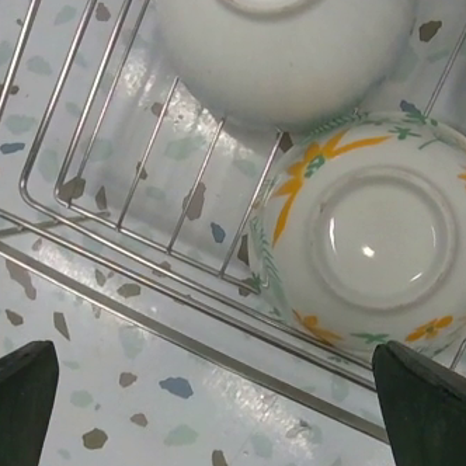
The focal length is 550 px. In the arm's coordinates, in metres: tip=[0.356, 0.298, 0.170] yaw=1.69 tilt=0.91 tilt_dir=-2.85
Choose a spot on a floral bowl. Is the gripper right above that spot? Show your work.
Floral bowl: at (382, 236)
Spot straight below the gripper: (275, 324)
Offset right in the image ≈ 0.051 m
Offset up in the image ≈ 0.038 m
Image right, in the arm's axes = (cos(yaw), sin(yaw)) = (cos(1.69), sin(1.69)) = (-0.119, 0.993)
Image up, in the arm's axes = (-sin(yaw), cos(yaw)) = (-0.993, -0.119)
Move = offset right × image right + offset up × image up = 0.051 × (-0.119, 0.993) + 0.038 × (-0.993, -0.119) = (-0.044, 0.046) m
New position = tip + move = (0.356, 0.298) + (-0.044, 0.046) = (0.312, 0.344) m
Length of the move = √((-0.044)² + 0.046²) = 0.064 m
Lined up (within 0.02 m)? 0.064 ≥ 0.02, so no
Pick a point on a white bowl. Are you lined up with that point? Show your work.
White bowl: at (282, 32)
Spot straight below the gripper: (275, 324)
Offset right in the image ≈ 0.014 m
Offset up in the image ≈ 0.115 m
Image right, in the arm's axes = (cos(yaw), sin(yaw)) = (cos(1.69), sin(1.69)) = (-0.119, 0.993)
Image up, in the arm's axes = (-sin(yaw), cos(yaw)) = (-0.993, -0.119)
Move = offset right × image right + offset up × image up = 0.014 × (-0.119, 0.993) + 0.115 × (-0.993, -0.119) = (-0.116, 0.000) m
New position = tip + move = (0.356, 0.298) + (-0.116, 0.000) = (0.240, 0.298) m
Length of the move = √((-0.116)² + 0.000²) = 0.116 m
Lined up (within 0.02 m)? 0.116 ≥ 0.02, so no
